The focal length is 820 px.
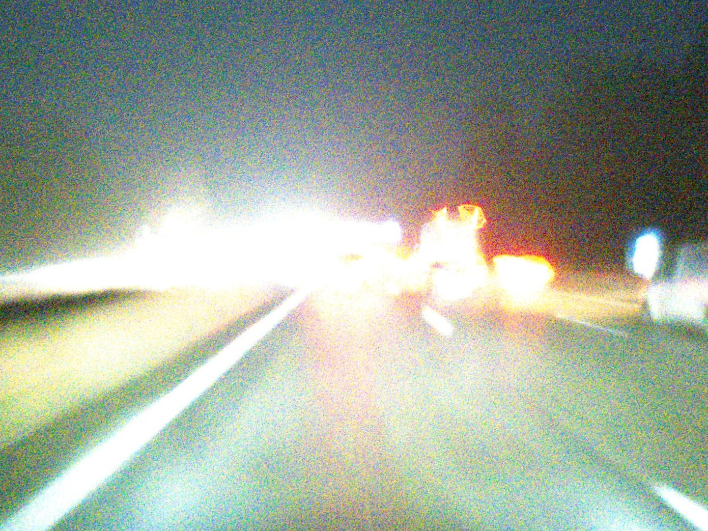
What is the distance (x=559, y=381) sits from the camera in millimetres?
10145

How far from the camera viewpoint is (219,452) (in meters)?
6.41

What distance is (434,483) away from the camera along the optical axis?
5.81 meters

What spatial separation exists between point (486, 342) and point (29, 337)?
29.3 feet

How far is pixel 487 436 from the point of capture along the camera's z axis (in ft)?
23.1

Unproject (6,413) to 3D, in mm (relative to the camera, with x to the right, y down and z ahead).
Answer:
(-2856, 1155, 6827)

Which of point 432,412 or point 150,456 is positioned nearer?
point 150,456

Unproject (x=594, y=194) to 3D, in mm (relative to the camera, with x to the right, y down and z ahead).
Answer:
(11933, -3332, 40502)

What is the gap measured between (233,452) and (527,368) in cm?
557

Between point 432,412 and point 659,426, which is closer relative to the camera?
point 659,426

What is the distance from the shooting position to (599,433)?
23.6ft

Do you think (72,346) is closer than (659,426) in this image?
No

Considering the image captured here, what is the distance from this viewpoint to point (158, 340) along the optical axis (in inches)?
481

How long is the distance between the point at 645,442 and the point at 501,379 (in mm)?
3415

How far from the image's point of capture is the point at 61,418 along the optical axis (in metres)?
7.75

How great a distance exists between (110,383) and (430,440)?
163 inches

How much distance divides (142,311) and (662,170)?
33393 mm

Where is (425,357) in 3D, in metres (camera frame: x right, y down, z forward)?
(1.09, 1.34, 12.55)

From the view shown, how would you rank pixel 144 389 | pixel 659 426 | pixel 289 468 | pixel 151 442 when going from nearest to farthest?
pixel 289 468, pixel 151 442, pixel 659 426, pixel 144 389

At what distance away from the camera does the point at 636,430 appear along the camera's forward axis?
7.38m

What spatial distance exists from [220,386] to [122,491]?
4421mm

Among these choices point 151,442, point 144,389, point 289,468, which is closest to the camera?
point 289,468

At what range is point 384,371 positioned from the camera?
11.1 metres
